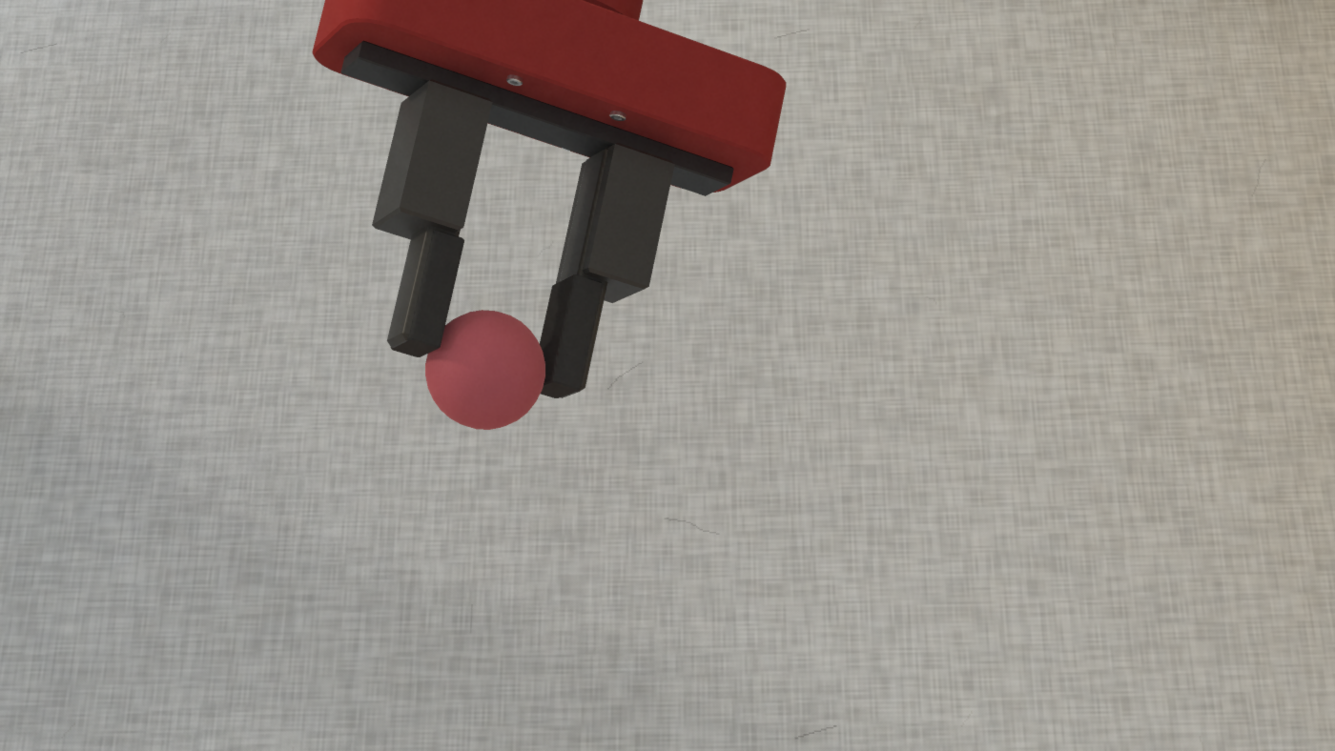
> Determine whether the ball at [485, 370] is located at a distance greater than 35 centimetres from the camera. True or false?
true
> What depth would a depth sensor at the camera report for pixel [1252, 544]?
about 91.4 centimetres
> Measure how far the ball at [485, 370] and pixel [112, 43] are from each other.
about 40.2 centimetres
